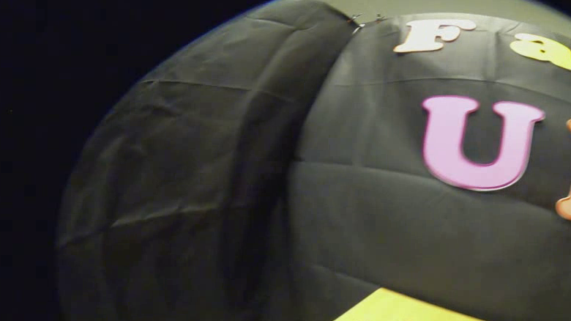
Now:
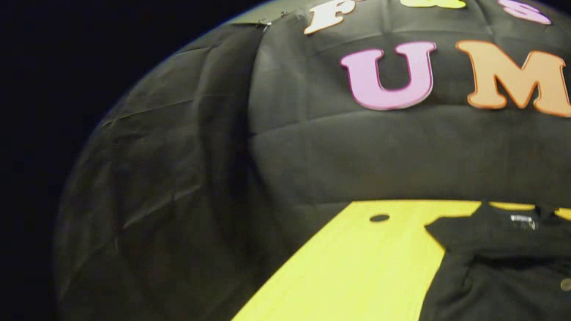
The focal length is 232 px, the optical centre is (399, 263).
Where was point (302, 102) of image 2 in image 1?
[364, 144]
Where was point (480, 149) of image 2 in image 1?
[545, 267]
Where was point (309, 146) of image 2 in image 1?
[353, 202]
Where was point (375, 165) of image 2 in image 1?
[420, 252]
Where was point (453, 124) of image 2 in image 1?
[526, 230]
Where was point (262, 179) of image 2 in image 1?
[290, 217]
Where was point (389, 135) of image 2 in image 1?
[450, 221]
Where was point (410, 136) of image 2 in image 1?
[473, 230]
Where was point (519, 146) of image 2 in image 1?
out of view
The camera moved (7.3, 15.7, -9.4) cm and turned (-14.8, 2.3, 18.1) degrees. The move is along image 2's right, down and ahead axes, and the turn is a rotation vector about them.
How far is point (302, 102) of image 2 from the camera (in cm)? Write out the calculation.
Match in image 1: (364, 144)
Lens distortion: too large to triangulate
Estimated depth ≈ 58.8 cm
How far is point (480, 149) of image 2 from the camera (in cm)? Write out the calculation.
Match in image 1: (545, 267)
Lens distortion: too large to triangulate
Estimated depth ≈ 59.2 cm
